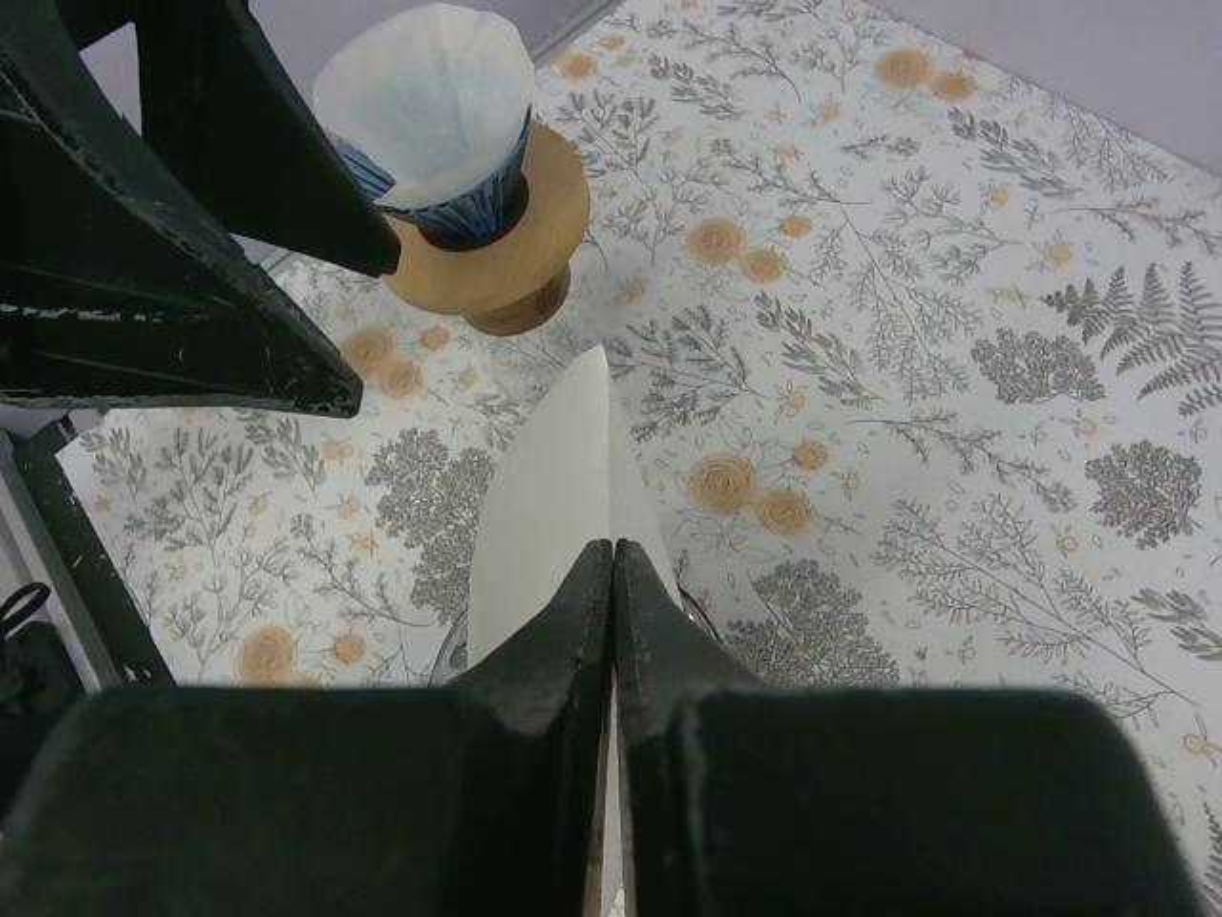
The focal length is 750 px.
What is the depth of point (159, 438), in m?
0.550
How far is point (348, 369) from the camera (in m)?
0.186
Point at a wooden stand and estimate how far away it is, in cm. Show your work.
Position in the image: (506, 287)
Endpoints: (413, 305), (588, 191)
Span in the image = sqrt((588 - 413)**2 + (305 - 191)**2) = 209 px
True span ~ 10.4 cm
Distance = focal length * true span / span in the image = 750 * 10.4 / 209 = 37.3 cm
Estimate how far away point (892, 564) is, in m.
0.416
